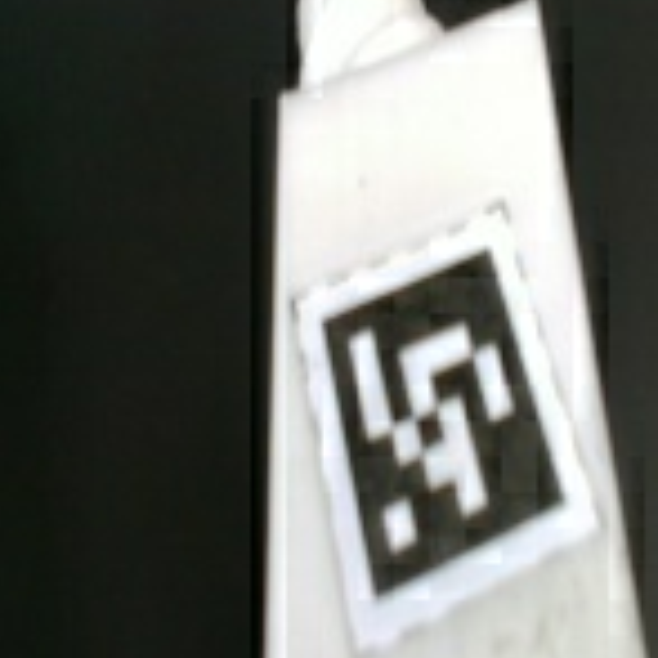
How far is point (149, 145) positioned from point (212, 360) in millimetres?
38

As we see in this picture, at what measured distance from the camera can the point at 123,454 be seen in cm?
14.8

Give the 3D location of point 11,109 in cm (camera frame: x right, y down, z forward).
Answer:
(-7.5, -2.9, 17.8)

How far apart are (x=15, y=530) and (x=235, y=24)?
87 mm

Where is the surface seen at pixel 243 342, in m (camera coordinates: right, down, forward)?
(-0.018, 0.002, 0.156)

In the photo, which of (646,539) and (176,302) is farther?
(176,302)

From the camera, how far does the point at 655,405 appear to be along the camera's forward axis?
0.149 m

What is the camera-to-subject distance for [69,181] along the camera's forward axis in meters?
0.171

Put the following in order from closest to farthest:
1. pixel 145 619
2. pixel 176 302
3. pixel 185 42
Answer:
pixel 145 619, pixel 176 302, pixel 185 42

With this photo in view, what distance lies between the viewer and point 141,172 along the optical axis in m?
0.172

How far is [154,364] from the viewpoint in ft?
0.507

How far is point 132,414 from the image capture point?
0.495 ft

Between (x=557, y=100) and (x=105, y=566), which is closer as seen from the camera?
(x=105, y=566)

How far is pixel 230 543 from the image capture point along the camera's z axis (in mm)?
141

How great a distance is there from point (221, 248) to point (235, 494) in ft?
0.117

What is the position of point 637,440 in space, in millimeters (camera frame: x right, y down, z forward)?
(66, 14, 147)

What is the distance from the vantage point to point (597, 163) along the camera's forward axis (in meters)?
0.172

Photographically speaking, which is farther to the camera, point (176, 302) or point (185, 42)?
point (185, 42)

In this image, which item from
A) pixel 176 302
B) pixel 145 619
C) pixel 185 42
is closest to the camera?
pixel 145 619

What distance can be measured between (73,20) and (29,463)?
7.1 centimetres

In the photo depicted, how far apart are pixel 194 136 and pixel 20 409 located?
5.2 cm

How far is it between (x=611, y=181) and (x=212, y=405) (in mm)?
100

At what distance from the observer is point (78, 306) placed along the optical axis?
0.160 metres
